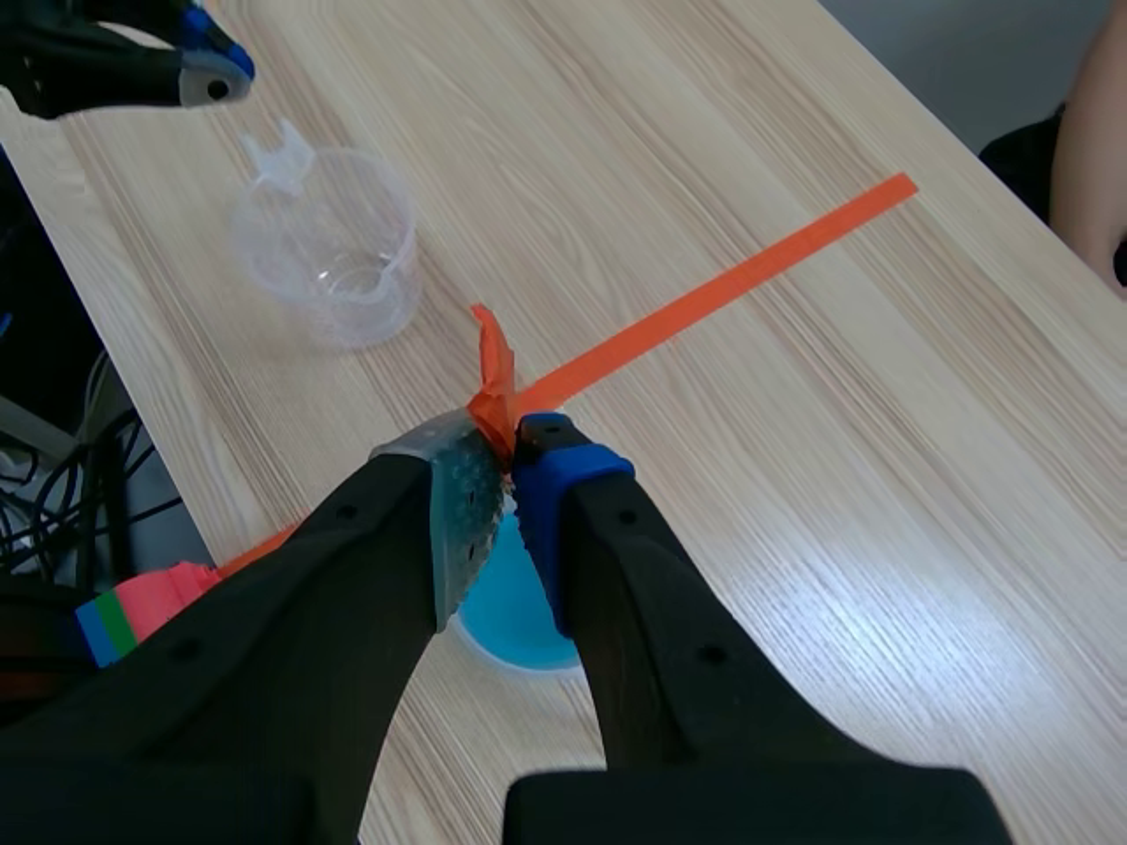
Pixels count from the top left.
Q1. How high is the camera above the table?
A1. 15.7 in

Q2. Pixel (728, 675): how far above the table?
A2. 13.1 in

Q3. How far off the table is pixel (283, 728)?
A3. 12.6 in

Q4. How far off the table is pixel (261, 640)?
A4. 12.9 in

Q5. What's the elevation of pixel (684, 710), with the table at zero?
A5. 13.2 in

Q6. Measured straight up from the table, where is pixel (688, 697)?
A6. 13.2 in

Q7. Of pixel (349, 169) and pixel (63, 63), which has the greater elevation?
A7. Pixel (63, 63)

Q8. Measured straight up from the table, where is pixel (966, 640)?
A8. 0.0 in

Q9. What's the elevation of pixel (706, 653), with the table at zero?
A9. 12.9 in

